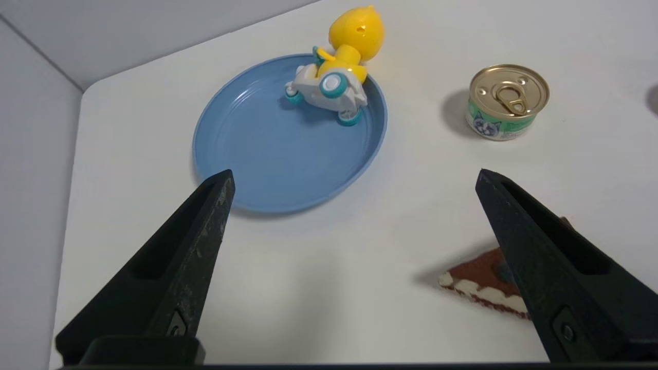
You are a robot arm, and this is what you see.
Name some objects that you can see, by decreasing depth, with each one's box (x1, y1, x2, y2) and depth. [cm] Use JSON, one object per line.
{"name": "blue plate", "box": [193, 54, 387, 213], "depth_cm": 33.9}
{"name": "yellow and white toy", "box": [286, 6, 385, 126], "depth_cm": 29.8}
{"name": "small tin can", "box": [466, 64, 550, 141], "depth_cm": 28.9}
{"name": "chocolate cake slice", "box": [438, 248, 530, 319], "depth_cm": 21.3}

